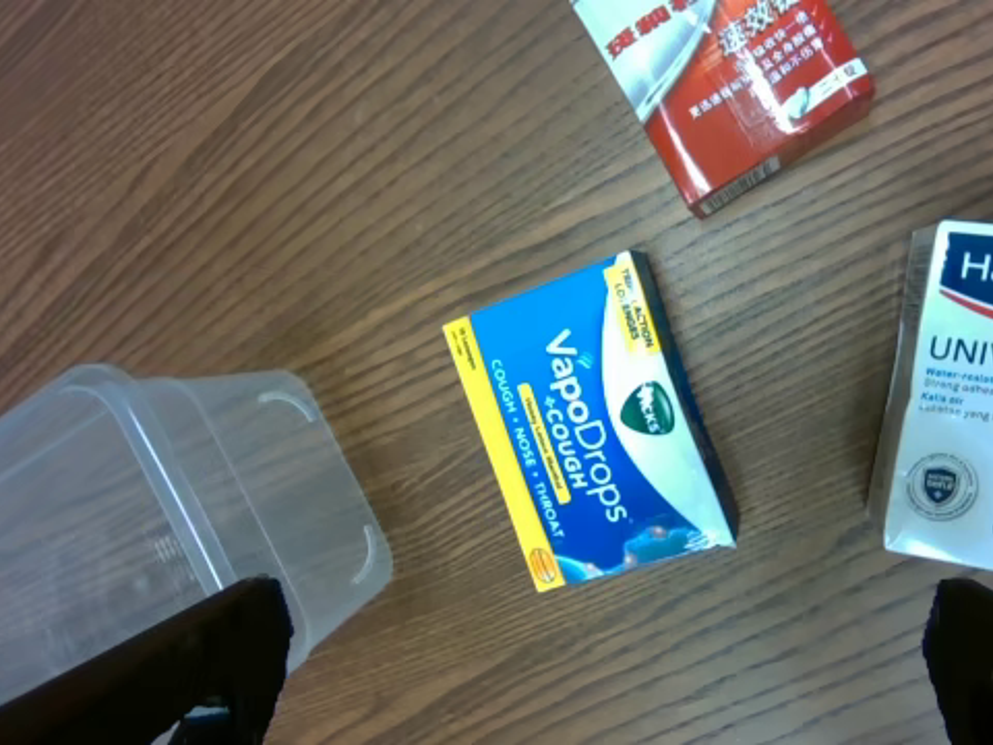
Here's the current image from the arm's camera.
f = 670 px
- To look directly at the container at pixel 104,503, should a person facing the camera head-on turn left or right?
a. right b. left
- a. right
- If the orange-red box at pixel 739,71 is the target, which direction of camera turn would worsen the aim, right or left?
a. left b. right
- a. left
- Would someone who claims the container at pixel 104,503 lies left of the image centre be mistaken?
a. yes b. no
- b. no
